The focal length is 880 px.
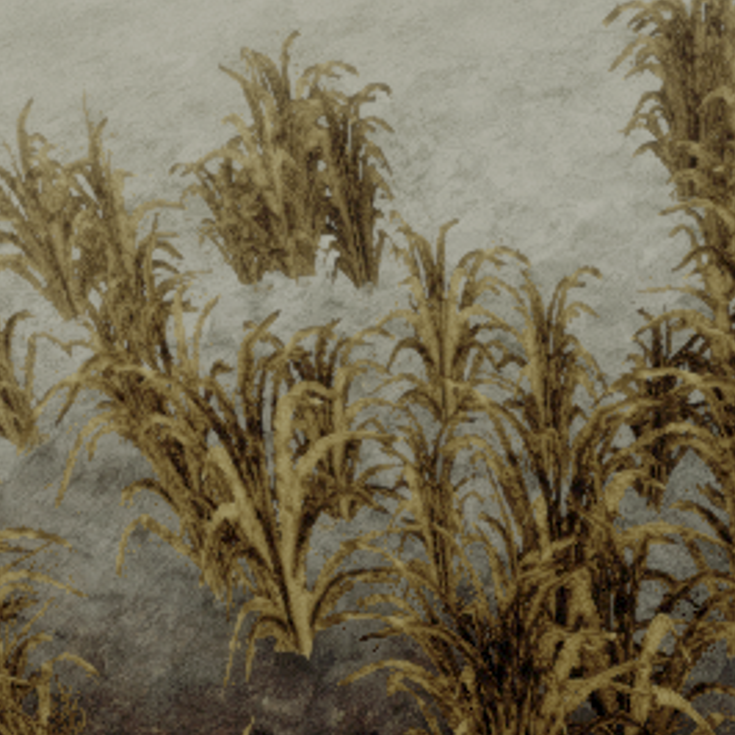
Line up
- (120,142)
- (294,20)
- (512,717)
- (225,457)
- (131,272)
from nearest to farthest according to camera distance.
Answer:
(512,717)
(225,457)
(131,272)
(120,142)
(294,20)

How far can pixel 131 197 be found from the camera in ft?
24.9

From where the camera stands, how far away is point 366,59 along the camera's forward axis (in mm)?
8829

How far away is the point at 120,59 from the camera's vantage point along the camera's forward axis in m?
9.59

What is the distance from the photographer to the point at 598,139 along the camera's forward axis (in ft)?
24.2

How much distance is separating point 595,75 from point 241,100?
342 cm

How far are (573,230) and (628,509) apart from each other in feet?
7.72

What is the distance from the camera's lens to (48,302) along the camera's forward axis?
22.1ft

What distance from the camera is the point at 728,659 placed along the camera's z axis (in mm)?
4471

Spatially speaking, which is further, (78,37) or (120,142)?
(78,37)

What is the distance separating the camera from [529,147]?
24.3ft

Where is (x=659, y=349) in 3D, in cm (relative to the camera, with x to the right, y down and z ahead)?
(129, -14, 423)

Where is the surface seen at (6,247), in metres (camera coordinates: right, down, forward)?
(-3.11, -1.05, 7.29)

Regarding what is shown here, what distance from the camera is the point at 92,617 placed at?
488cm

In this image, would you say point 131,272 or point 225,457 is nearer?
point 225,457

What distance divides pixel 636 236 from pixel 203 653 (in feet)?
13.2

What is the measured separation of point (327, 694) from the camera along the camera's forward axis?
178 inches

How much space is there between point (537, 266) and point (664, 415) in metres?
2.13

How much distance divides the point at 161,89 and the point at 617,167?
4770mm

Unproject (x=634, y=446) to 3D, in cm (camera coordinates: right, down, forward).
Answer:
(99, 24, 366)

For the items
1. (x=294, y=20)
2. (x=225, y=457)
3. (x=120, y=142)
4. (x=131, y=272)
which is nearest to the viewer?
(x=225, y=457)

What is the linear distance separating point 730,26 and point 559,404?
283 centimetres
